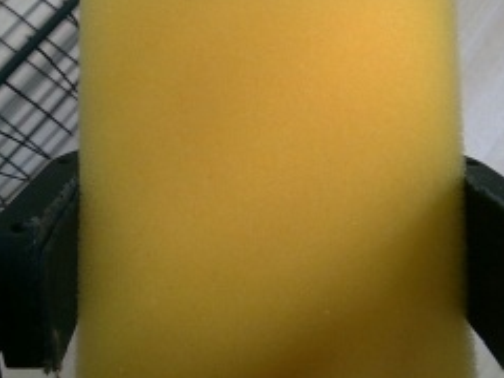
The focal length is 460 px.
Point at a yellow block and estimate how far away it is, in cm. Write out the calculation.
Pixel: (269, 166)
Opposite edges: (80, 170), (463, 170)
Size in the image = 463 - 80 = 383 px
Real size ≈ 6.6 cm
Distance = focal length * real size / size in the image = 460 * 6.6 / 383 = 7.9 cm
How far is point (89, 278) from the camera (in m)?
0.077
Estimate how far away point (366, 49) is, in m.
0.078
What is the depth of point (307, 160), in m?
0.076
